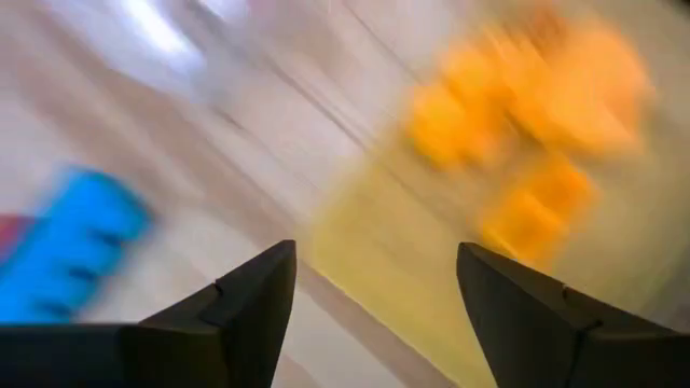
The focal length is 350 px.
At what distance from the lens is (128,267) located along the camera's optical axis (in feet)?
0.90

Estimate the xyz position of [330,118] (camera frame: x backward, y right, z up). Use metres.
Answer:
(-0.276, -0.011, 0.062)

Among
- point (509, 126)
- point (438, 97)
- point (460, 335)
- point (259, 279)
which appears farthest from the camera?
point (460, 335)

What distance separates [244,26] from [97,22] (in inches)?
4.83

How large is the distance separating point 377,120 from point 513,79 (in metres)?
0.10

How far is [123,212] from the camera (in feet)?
0.81

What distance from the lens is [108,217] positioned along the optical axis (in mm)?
247

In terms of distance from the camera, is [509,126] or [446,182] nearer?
[509,126]

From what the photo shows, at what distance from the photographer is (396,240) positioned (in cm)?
27.0

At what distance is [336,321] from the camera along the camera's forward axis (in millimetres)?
268

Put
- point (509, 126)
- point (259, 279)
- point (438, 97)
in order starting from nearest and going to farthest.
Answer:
point (259, 279), point (438, 97), point (509, 126)

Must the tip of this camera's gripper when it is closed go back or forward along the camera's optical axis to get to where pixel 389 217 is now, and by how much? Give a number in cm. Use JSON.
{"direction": "forward", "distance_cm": 16.1}

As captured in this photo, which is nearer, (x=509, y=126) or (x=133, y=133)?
(x=509, y=126)

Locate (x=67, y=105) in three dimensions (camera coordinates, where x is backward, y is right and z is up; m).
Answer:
(-0.283, -0.226, 0.074)

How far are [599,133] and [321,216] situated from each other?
0.19m

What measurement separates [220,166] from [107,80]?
119mm

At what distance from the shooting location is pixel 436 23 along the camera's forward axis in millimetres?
277

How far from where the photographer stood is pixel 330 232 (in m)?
0.27

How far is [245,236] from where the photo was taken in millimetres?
274

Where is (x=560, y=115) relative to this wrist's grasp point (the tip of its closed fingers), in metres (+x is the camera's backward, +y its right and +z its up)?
(-0.098, 0.117, 0.066)

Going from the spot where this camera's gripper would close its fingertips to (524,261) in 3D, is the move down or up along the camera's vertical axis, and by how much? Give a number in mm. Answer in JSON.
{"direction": "down", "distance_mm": 21}

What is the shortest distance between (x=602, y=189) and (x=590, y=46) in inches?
4.51

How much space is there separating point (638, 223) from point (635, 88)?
111 millimetres

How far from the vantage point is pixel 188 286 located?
273 millimetres

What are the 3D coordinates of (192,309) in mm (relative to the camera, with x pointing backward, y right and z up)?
(-63, -28, -21)

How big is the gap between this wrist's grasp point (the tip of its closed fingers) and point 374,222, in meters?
0.16
